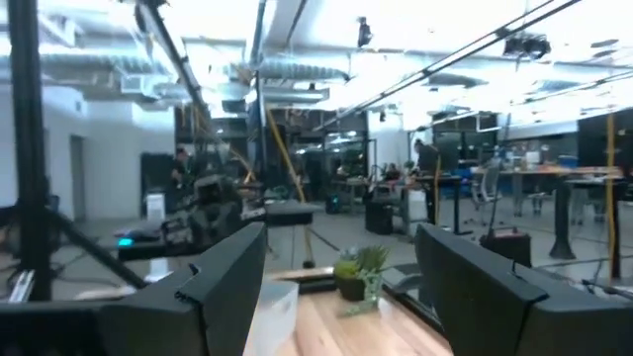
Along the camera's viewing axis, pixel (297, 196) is 1.59 m out.
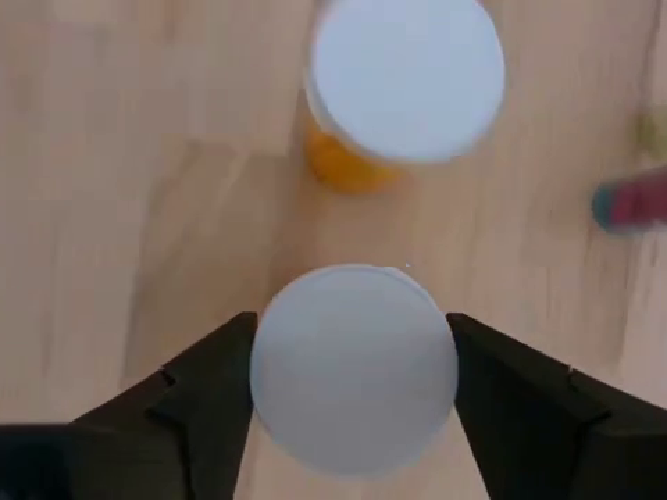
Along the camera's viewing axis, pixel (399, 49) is 0.11 m out.
